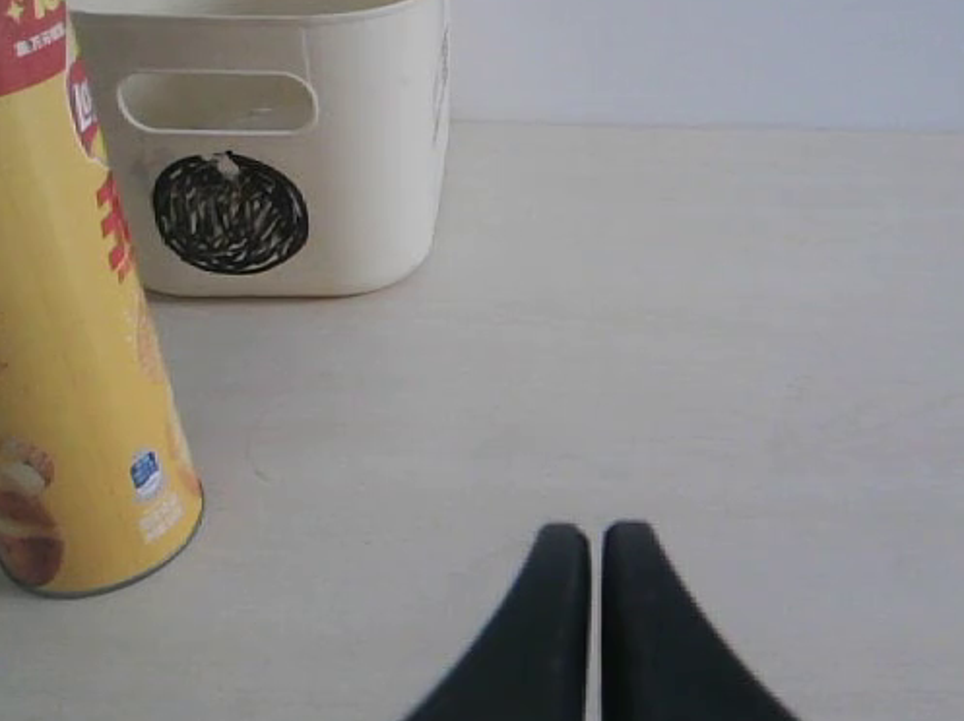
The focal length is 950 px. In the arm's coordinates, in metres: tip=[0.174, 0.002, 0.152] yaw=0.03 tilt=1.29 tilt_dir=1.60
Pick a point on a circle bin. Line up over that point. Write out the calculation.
Circle bin: pixel (266, 45)
Spot straight below the gripper: below the picture
Offset right in the picture ≈ -0.136 m
Offset up in the picture ≈ 0.305 m
Picture right, in the arm's axes = (cos(yaw), sin(yaw)) = (cos(0.03), sin(0.03)) = (1.000, 0.030)
Picture up, in the arm's axes = (-sin(yaw), cos(yaw)) = (-0.030, 1.000)
Move = offset right × picture right + offset up × picture up = -0.136 × (1.000, 0.030) + 0.305 × (-0.030, 1.000) = (-0.145, 0.301) m
Goal = tip + move = (0.174, 0.002) + (-0.145, 0.301) = (0.029, 0.303) m
Length of the move = √((-0.145)² + 0.301²) = 0.334 m
Lined up to begin with (within 0.02 m)? 0.334 ≥ 0.02, so no
